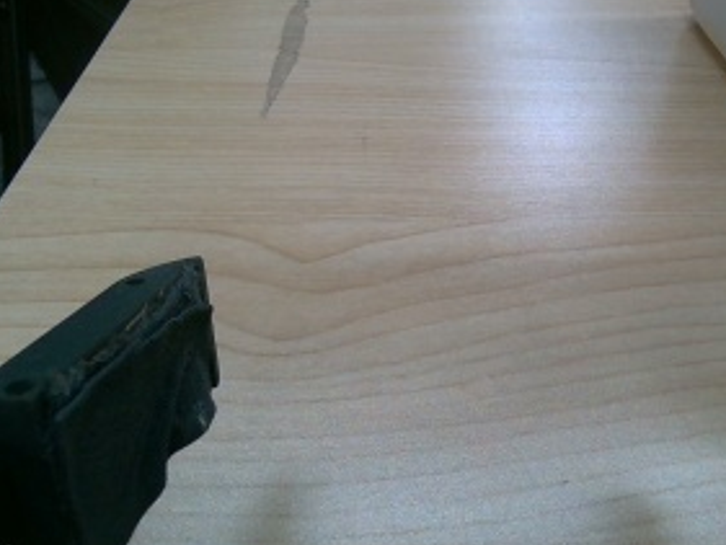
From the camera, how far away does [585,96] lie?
0.648 feet

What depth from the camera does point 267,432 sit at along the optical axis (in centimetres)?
12.3

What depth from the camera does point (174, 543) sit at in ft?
0.361

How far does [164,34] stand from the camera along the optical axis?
0.777ft

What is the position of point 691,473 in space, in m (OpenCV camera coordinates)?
(0.069, 0.042, 0.109)

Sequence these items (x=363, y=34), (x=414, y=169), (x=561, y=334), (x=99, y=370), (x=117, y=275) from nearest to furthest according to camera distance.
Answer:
(x=99, y=370), (x=561, y=334), (x=117, y=275), (x=414, y=169), (x=363, y=34)

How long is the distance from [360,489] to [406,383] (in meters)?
0.026

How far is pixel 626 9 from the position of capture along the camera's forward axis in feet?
0.792

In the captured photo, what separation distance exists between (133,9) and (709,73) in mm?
241

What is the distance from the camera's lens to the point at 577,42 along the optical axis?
223mm

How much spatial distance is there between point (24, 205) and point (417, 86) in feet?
0.428

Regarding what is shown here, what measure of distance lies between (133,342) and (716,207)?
0.535 ft

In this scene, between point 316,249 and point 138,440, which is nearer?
point 138,440

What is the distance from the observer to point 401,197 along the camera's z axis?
6.61 inches

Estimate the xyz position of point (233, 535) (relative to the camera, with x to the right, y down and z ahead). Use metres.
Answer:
(-0.024, 0.050, 0.110)

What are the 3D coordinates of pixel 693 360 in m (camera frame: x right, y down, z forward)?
(0.080, 0.021, 0.126)

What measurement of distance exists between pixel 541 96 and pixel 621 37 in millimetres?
62

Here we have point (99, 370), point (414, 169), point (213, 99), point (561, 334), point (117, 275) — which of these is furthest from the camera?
point (213, 99)

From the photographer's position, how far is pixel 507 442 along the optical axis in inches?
4.61

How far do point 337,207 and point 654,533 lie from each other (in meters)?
0.114

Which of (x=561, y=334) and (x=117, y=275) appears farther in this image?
(x=117, y=275)

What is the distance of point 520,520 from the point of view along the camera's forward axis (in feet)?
0.350
